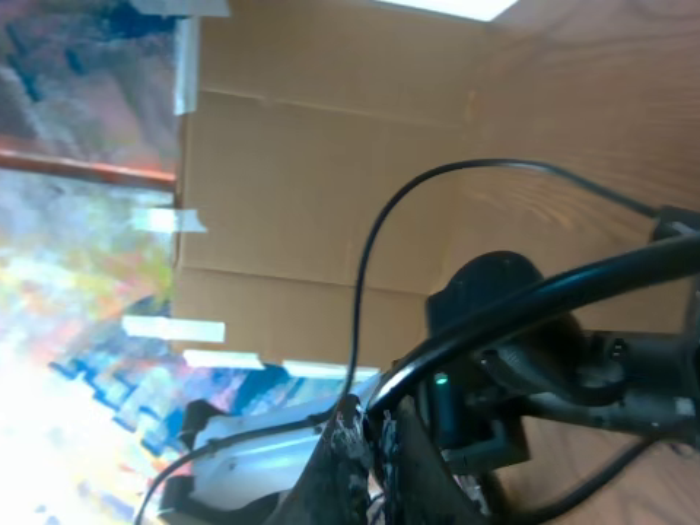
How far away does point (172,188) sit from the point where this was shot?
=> 1042 millimetres
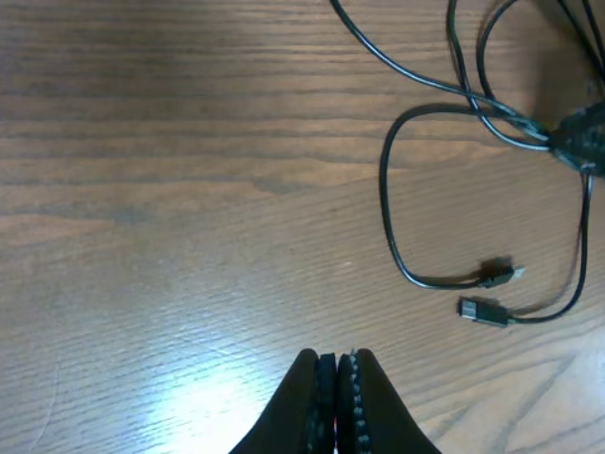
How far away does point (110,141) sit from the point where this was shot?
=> 231 millimetres
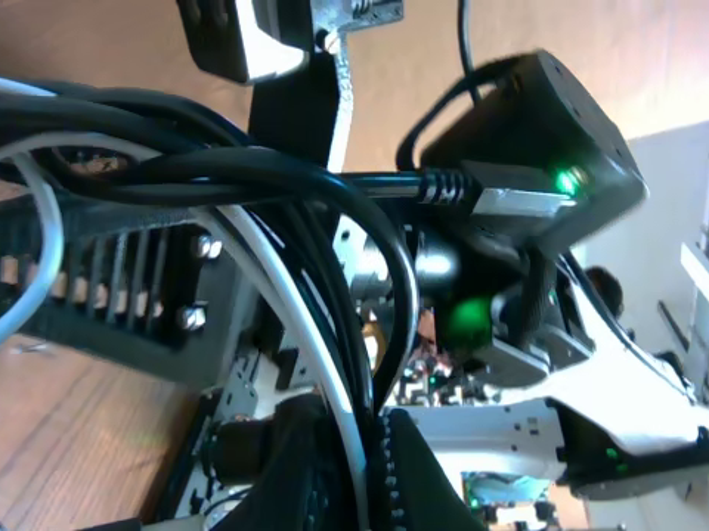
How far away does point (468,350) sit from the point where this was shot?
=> 217 millimetres
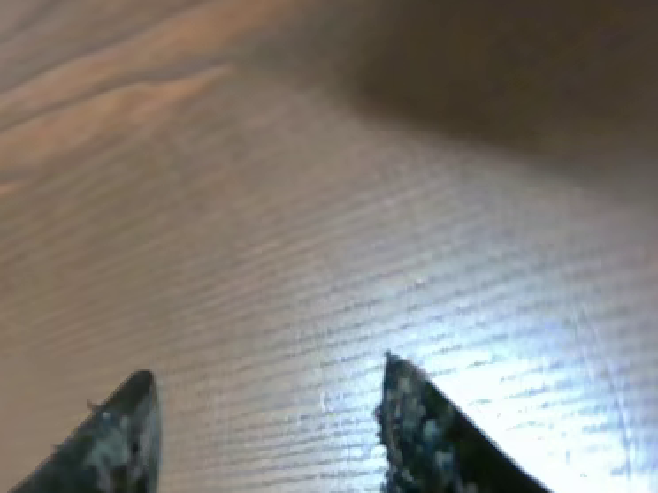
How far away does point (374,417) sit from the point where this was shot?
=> 184 millimetres
